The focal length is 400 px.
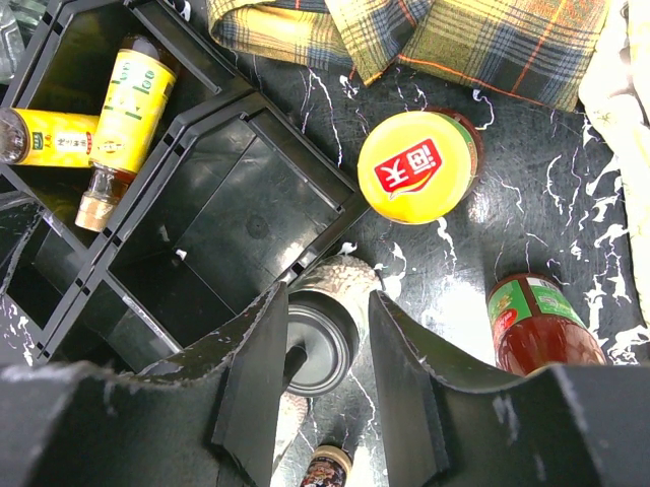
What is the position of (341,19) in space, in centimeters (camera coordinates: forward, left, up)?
(25.2, -0.8, 14.6)

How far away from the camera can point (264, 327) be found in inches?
4.07

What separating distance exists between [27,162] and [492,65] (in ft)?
1.052

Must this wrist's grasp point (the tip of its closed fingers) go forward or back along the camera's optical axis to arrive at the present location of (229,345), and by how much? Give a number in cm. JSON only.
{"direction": "back", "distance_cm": 6.0}

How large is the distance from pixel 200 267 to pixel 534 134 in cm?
29.6

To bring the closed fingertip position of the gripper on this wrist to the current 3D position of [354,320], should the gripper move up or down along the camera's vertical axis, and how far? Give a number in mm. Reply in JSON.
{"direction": "down", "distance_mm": 25}

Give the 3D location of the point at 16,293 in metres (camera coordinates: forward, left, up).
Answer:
(0.419, 0.333, -0.049)

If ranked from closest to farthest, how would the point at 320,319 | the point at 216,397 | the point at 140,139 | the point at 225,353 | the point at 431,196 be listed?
1. the point at 216,397
2. the point at 225,353
3. the point at 431,196
4. the point at 320,319
5. the point at 140,139

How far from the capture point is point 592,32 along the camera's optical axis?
0.214 metres

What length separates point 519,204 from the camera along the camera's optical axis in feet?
0.928

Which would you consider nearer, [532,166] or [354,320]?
[354,320]

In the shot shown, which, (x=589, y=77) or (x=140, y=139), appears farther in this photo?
(x=140, y=139)

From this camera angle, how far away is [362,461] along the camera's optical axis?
0.375 metres

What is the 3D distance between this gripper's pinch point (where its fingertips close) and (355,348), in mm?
100

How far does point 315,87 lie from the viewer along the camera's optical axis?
30.7 cm

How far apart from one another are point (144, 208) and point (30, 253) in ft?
0.771

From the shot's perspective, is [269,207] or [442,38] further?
[269,207]

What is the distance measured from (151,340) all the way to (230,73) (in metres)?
0.279

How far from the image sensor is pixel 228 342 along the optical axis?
92 mm

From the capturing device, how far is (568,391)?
0.032 meters

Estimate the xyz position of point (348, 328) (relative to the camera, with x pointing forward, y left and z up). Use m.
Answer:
(0.235, -0.012, -0.047)

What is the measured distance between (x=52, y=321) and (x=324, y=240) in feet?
0.834

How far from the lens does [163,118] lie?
1.134ft

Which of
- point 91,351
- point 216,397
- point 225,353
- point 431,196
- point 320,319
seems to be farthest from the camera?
point 91,351

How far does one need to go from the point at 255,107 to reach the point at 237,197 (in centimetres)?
8.5

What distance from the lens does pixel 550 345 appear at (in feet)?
0.650

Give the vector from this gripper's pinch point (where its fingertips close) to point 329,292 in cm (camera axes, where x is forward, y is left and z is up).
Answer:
(10.5, -0.2, -0.9)
